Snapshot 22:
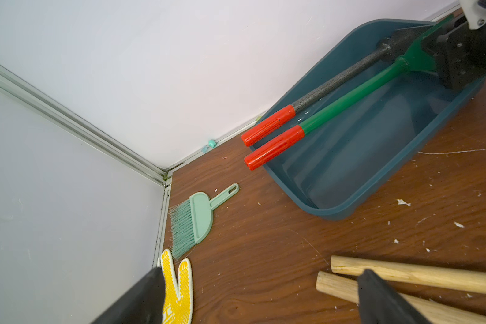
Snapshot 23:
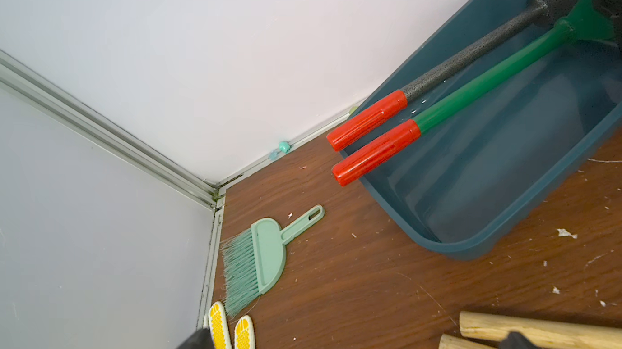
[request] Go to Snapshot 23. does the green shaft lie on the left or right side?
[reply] right
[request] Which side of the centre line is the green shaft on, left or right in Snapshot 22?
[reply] right
